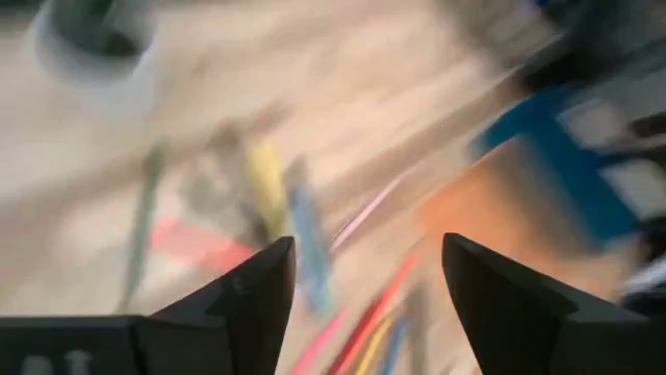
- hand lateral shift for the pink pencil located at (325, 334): Left by 22 mm.
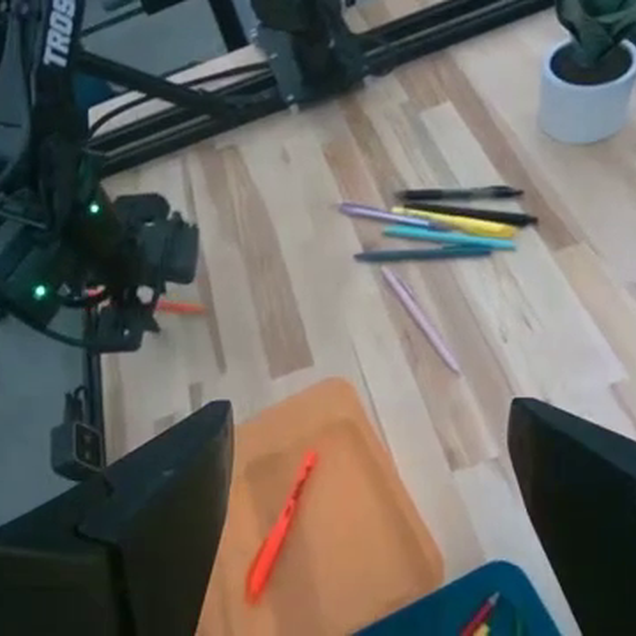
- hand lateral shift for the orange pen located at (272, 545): Left by 46 mm.
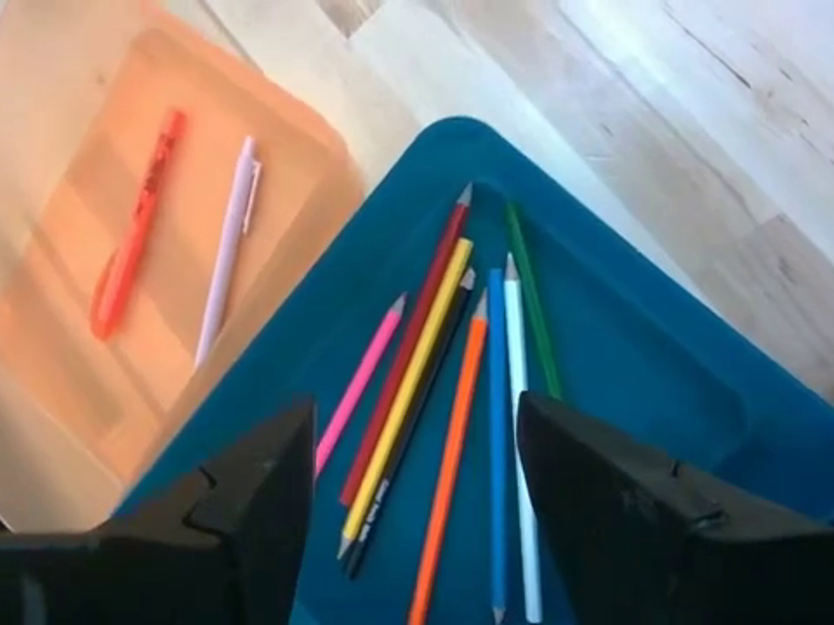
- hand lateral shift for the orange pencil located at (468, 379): Right by 40 mm.
